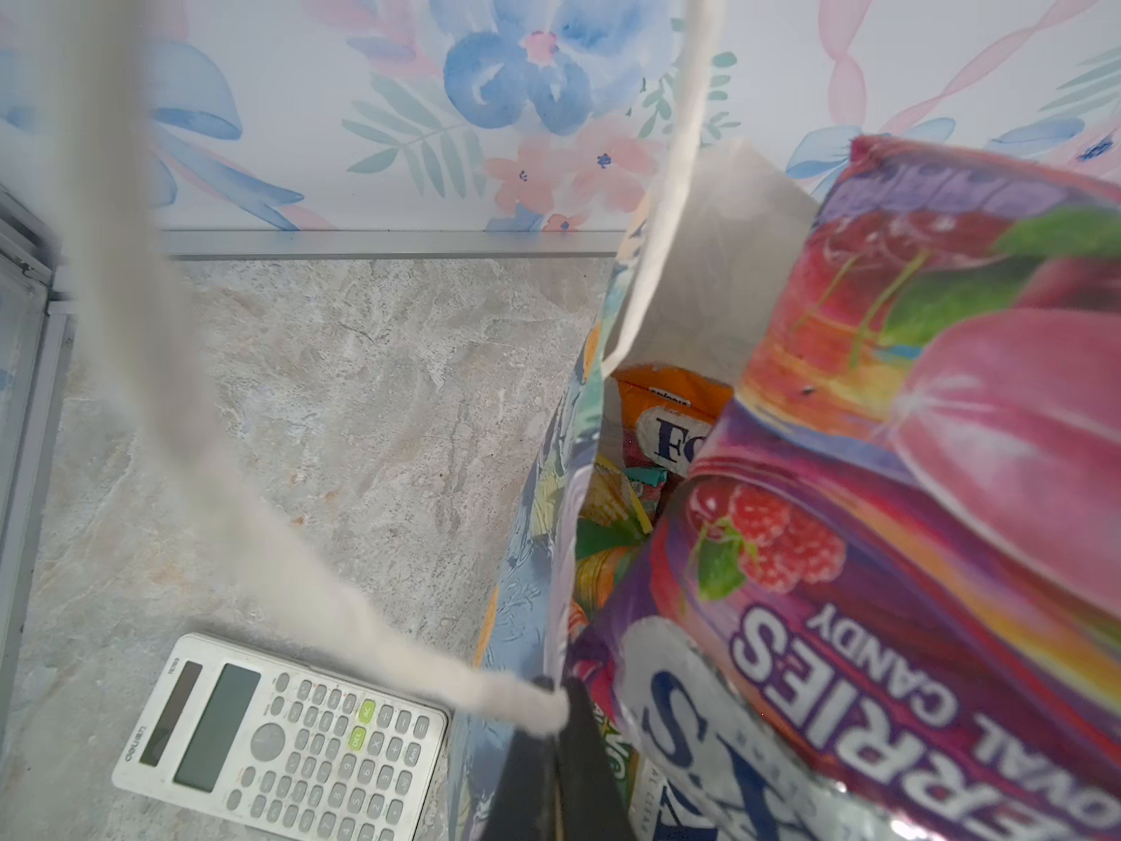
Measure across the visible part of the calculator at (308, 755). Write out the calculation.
Actual span ≈ 16.8 cm
Endpoints: (145, 706), (427, 791)
Span in pixels = √((427 - 145)² + (791 - 706)²) = 295 px
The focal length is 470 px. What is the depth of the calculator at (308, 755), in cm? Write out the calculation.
Depth = focal length · actual span / span in pixels = 470 · 16.8 / 295 = 26.8 cm
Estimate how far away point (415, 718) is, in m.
0.287
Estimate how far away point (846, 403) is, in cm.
8.1
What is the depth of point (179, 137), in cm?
32.0
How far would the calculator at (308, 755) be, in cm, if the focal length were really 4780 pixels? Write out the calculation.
Depth = focal length · actual span / span in pixels = 4780 · 16.8 / 295 = 272.2 cm
